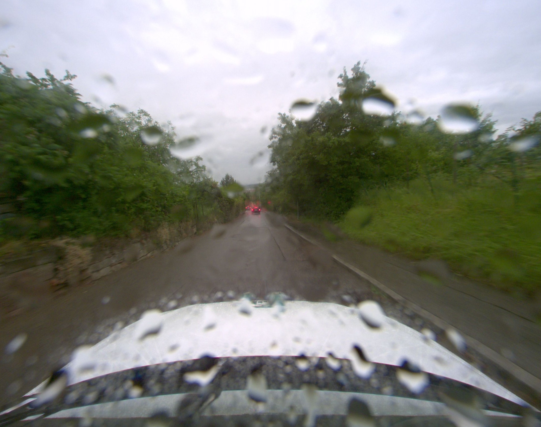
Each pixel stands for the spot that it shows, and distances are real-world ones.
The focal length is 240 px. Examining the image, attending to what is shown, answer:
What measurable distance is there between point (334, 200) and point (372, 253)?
20.3ft

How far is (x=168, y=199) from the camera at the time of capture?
9.36 m

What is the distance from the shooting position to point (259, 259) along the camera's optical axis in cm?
699

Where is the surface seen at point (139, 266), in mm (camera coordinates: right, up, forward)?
(-3266, -1311, 5872)

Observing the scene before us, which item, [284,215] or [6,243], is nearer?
[6,243]

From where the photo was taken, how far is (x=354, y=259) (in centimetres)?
622

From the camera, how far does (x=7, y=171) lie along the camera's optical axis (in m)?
3.68

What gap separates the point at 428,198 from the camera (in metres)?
6.62

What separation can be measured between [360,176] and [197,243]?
7780 mm

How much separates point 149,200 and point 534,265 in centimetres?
868

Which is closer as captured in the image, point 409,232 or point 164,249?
point 409,232

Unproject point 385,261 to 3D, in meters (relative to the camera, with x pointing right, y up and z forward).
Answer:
(2.67, -1.10, 5.78)

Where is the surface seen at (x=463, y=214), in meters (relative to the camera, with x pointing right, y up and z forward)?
(3.99, -0.03, 5.21)

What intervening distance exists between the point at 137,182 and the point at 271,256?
4.59m

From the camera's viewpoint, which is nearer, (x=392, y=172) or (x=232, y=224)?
(x=392, y=172)

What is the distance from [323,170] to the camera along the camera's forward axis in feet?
39.4

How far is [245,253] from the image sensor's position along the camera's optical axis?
7709 millimetres

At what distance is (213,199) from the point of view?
2043 centimetres

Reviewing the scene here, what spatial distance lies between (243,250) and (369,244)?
4102 mm

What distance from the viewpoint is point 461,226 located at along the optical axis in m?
4.99

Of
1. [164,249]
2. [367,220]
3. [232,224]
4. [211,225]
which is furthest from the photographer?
[232,224]

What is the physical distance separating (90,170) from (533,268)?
733cm

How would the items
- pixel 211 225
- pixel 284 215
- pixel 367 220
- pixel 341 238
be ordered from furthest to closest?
pixel 284 215, pixel 211 225, pixel 341 238, pixel 367 220
